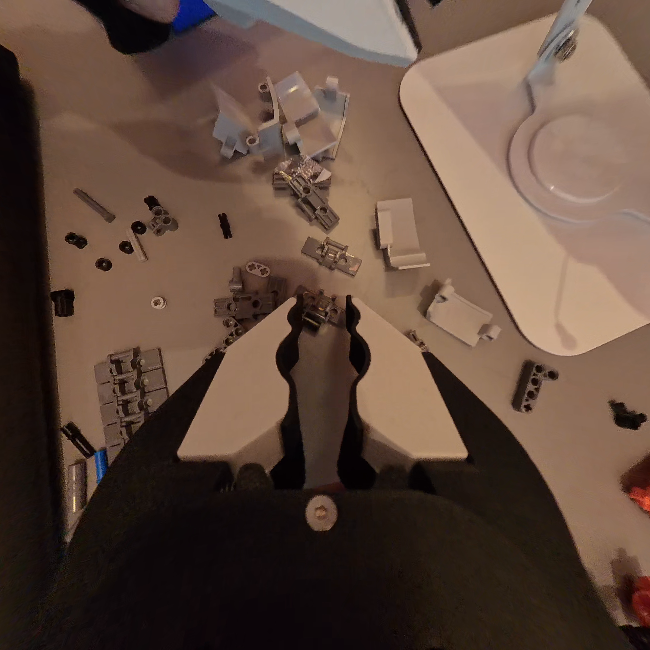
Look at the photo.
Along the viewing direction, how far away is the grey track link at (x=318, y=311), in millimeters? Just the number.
168

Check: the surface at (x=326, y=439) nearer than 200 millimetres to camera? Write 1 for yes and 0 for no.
1

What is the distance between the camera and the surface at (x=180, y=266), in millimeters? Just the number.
175

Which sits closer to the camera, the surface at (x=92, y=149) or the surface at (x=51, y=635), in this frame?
surface at (x=51, y=635)

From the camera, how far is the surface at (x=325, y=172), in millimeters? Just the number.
173

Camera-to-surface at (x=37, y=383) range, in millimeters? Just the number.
152

